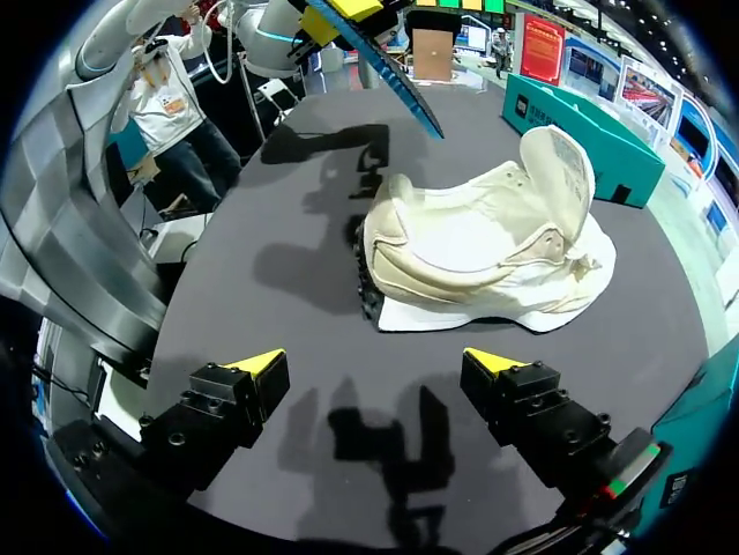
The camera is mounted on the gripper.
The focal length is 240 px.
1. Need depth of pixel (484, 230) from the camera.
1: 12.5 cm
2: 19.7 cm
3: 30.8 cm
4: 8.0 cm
2
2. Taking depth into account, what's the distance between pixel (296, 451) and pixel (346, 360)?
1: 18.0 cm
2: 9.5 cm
2
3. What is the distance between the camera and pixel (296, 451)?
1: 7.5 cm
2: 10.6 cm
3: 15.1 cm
3
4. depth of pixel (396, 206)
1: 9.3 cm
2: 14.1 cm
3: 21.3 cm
2
